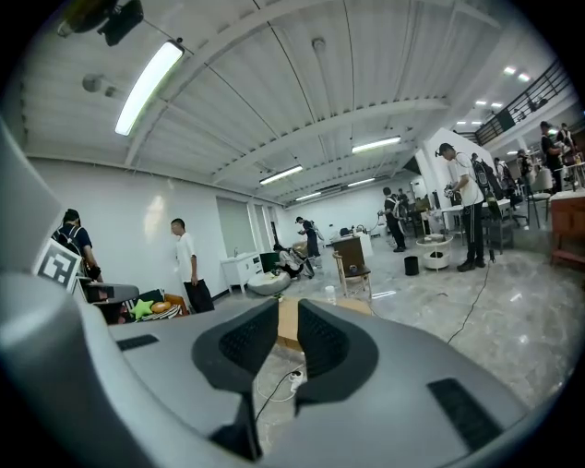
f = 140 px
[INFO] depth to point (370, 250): 11.4 feet
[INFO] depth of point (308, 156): 10.4 feet
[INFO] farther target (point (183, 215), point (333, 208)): point (333, 208)
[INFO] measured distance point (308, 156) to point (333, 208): 7.2 feet
